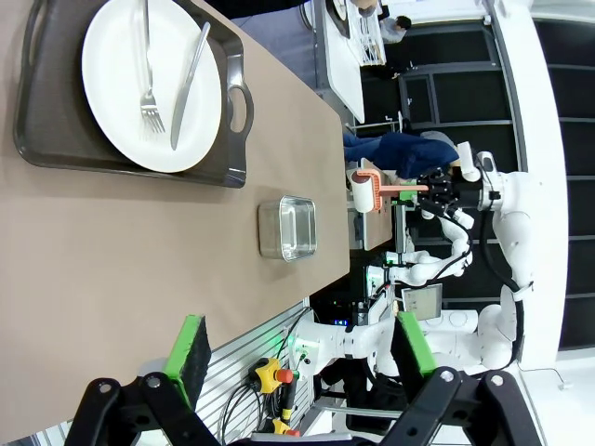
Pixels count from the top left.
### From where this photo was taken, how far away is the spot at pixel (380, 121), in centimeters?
about 459.4 cm

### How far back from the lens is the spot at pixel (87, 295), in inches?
about 12.1 in

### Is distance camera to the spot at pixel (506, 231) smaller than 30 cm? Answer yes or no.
no

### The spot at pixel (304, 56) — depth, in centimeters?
about 307.1 cm

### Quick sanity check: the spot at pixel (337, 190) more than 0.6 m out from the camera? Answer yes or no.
yes

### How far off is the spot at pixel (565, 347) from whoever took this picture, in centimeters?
about 332.2 cm

